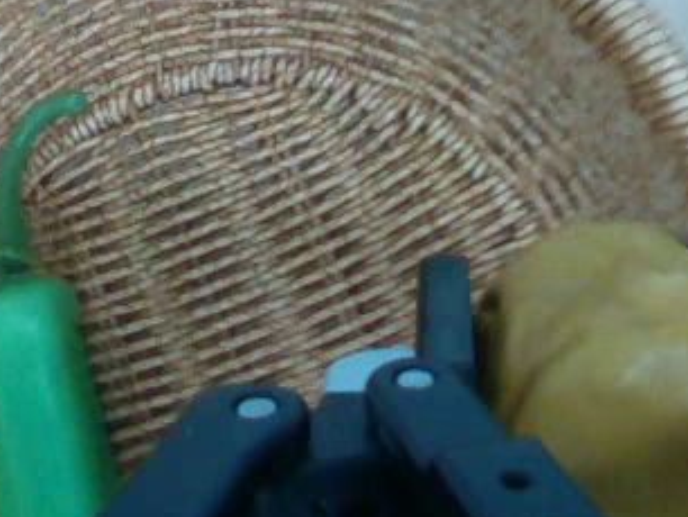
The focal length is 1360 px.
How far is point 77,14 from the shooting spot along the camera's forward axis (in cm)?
34.1

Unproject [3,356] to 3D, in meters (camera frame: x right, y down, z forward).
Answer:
(-0.078, 0.022, 0.320)

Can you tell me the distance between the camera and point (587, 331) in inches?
6.54

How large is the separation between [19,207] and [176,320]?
0.048 metres

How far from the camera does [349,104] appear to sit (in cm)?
33.6

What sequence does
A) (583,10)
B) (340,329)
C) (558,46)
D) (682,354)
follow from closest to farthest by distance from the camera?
(682,354) → (583,10) → (558,46) → (340,329)

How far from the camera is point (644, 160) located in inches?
11.17

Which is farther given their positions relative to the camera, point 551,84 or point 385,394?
point 551,84

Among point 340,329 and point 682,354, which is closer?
point 682,354

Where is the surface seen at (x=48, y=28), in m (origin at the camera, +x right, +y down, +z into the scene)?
(-0.074, -0.058, 0.343)

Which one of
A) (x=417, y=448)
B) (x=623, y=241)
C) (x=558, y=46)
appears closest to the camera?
(x=417, y=448)

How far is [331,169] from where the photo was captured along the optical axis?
13.23 inches

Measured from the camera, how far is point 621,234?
0.185 metres

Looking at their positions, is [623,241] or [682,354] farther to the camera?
[623,241]

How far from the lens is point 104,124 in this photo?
348mm

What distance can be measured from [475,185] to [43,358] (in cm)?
10.9

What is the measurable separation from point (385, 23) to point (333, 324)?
7.5cm

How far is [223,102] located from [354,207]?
43mm

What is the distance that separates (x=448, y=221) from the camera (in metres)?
0.328

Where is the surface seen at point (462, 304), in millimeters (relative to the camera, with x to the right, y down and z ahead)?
(15, 6, 176)

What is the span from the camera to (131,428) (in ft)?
1.134

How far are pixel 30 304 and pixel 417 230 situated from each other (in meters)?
0.093

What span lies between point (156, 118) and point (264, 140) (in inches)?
1.13
